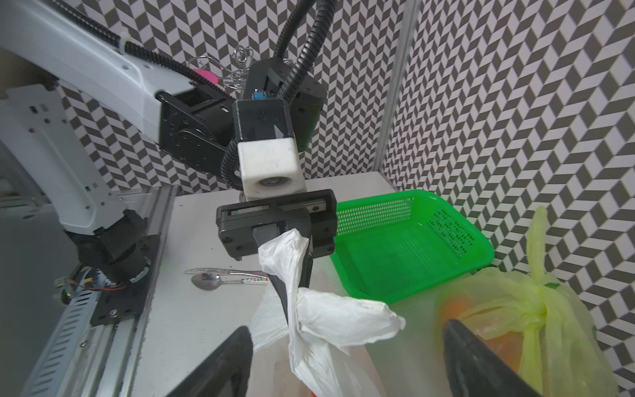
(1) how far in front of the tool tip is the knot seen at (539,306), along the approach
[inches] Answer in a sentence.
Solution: The approach depth from the fingertips to the knot seen at (539,306) is about 6.1 inches.
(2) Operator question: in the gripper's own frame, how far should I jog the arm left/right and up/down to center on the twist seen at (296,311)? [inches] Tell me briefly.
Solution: Move 0.9 inches to the left and 1.2 inches down.
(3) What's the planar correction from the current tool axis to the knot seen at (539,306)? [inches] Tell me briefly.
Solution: Go 11.1 inches to the right and 6.3 inches down.
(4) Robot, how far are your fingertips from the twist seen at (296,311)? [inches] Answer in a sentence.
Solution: Right now, the twist seen at (296,311) is 2.1 inches from the gripper tips.
